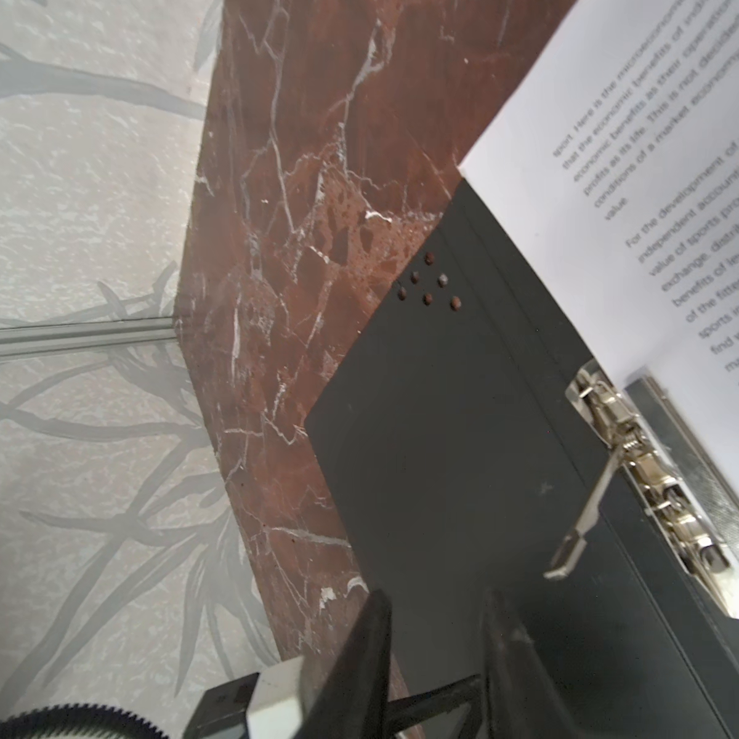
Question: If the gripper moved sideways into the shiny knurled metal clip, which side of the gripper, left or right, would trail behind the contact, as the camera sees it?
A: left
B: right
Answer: A

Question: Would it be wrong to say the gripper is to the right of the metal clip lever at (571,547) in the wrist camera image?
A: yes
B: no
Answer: A

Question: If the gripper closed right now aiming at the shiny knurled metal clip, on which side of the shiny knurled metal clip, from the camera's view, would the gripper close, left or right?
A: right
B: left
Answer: B

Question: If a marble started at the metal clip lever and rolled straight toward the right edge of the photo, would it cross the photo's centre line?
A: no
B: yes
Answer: A

